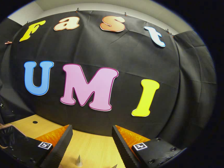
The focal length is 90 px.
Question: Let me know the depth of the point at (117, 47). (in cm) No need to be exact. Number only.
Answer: 51

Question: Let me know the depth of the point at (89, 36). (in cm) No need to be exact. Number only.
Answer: 48

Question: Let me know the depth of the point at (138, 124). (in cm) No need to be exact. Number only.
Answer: 56

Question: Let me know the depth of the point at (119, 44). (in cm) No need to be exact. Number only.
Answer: 51

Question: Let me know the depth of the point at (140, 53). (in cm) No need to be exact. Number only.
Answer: 53

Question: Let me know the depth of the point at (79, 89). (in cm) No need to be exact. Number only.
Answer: 49

